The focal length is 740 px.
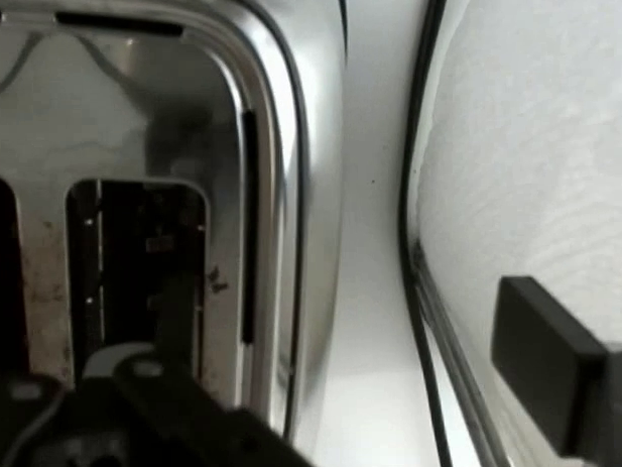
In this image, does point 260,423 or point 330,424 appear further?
point 330,424

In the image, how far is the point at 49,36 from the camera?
0.17 m

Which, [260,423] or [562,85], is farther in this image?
[562,85]

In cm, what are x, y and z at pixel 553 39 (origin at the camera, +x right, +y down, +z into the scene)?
(8.9, -7.2, 28.9)

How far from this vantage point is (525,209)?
0.27 metres

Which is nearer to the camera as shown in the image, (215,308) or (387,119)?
(215,308)

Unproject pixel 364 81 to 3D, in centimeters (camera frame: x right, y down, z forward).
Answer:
(2.5, -7.4, 36.6)

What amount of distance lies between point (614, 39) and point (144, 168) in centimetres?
17.4

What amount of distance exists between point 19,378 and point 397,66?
0.29 m

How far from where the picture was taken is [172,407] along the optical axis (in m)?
0.11

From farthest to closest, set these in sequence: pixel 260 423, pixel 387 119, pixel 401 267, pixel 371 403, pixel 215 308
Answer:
pixel 371 403 > pixel 401 267 > pixel 387 119 > pixel 215 308 > pixel 260 423

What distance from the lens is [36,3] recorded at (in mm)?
163

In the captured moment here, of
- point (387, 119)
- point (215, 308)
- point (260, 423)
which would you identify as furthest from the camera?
point (387, 119)

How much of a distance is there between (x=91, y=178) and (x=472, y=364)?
17.3 centimetres

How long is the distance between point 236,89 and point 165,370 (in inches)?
3.12

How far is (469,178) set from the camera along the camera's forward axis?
315 mm

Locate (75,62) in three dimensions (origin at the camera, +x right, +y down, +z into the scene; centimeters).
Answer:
(-5.6, -4.1, 17.0)

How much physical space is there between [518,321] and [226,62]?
8.6 cm

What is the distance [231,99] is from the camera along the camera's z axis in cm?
17.5

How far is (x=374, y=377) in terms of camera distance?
43.3cm

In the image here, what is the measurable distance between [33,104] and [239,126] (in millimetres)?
51

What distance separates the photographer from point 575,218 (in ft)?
0.80

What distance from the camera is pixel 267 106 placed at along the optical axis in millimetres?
175
